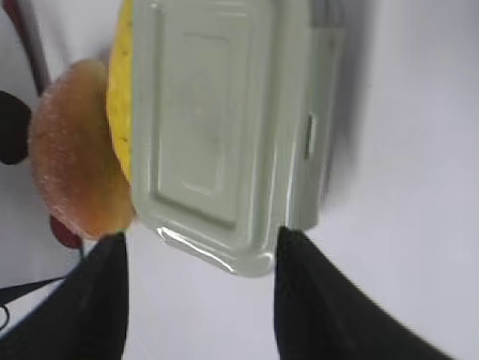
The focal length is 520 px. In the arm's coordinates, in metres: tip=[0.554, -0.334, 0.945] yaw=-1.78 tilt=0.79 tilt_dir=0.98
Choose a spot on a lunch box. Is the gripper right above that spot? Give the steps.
Lunch box: at (223, 102)
Spot straight below the gripper: (432, 172)
Error right in the image ≈ -0.069 m
Error up in the image ≈ 0.031 m
Image right, in the arm's axes = (cos(yaw), sin(yaw)) = (cos(-1.78), sin(-1.78)) = (-0.208, -0.978)
Image up, in the arm's axes = (-sin(yaw), cos(yaw)) = (0.978, -0.208)
Move = error right * image right + error up * image up = -0.069 * (-0.208, -0.978) + 0.031 * (0.978, -0.208) = (0.045, 0.061) m
Goal = tip + move = (0.554, -0.334) + (0.045, 0.061) = (0.599, -0.273) m
Length of the move = sqrt(0.045^2 + 0.061^2) = 0.076 m
Lined up (within 0.02 m)? 0.076 >= 0.02, so no
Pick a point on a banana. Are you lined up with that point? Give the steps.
Banana: at (121, 87)
Spot straight below the gripper: (432, 172)
Error right in the image ≈ -0.162 m
Error up in the image ≈ 0.036 m
Image right, in the arm's axes = (cos(yaw), sin(yaw)) = (cos(-1.78), sin(-1.78)) = (-0.208, -0.978)
Image up, in the arm's axes = (-sin(yaw), cos(yaw)) = (0.978, -0.208)
Move = error right * image right + error up * image up = -0.162 * (-0.208, -0.978) + 0.036 * (0.978, -0.208) = (0.069, 0.151) m
Goal = tip + move = (0.554, -0.334) + (0.069, 0.151) = (0.623, -0.183) m
Length of the move = sqrt(0.069^2 + 0.151^2) = 0.166 m
Lined up (within 0.02 m)? 0.166 >= 0.02, so no
